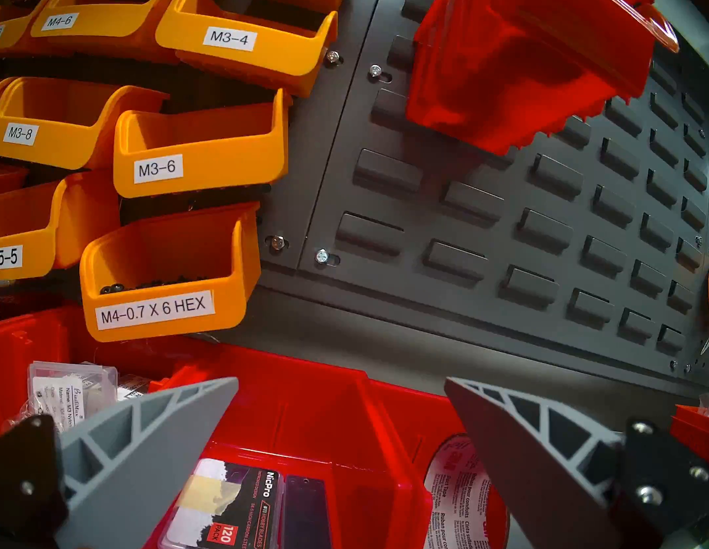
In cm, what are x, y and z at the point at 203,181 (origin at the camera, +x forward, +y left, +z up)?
(15.1, 7.4, 4.6)

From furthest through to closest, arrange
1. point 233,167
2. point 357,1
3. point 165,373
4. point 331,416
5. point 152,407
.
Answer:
1. point 357,1
2. point 331,416
3. point 165,373
4. point 233,167
5. point 152,407

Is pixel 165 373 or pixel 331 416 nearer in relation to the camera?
pixel 165 373

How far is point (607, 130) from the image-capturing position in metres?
0.284

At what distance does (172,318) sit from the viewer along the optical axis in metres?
0.141

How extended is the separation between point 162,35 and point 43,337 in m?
0.196

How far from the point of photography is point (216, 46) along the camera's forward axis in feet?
0.496

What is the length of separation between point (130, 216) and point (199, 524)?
0.680 ft

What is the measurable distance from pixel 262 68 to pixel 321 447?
0.240 meters

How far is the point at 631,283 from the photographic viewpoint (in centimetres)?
29.4

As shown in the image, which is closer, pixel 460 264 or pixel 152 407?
pixel 152 407

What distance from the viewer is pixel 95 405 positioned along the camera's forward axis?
143mm

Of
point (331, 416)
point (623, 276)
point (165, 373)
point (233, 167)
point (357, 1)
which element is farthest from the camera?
point (623, 276)

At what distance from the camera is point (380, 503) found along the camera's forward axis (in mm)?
117

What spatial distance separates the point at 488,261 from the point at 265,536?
245 mm

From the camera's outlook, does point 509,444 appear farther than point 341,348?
No

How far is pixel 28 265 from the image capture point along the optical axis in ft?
0.468

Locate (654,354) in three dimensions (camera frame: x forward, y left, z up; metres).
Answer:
(0.307, -0.339, -0.086)

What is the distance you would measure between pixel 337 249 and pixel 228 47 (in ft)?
0.480

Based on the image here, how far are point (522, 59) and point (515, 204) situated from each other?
152mm

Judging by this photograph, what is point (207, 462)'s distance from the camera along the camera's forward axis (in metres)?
0.163

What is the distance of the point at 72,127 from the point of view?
0.140 m

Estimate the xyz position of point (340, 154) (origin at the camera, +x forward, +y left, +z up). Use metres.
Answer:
(0.243, 0.010, 0.091)
